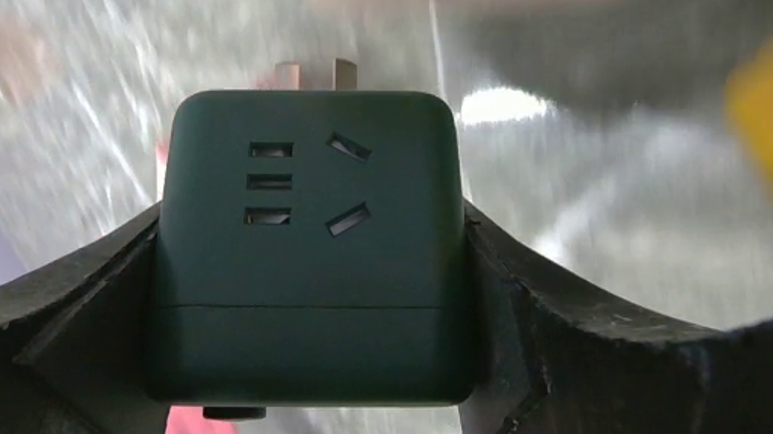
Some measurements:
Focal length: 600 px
* **gripper tip distance to the dark green cube-shaped socket at (x=306, y=315):** 0.052 m
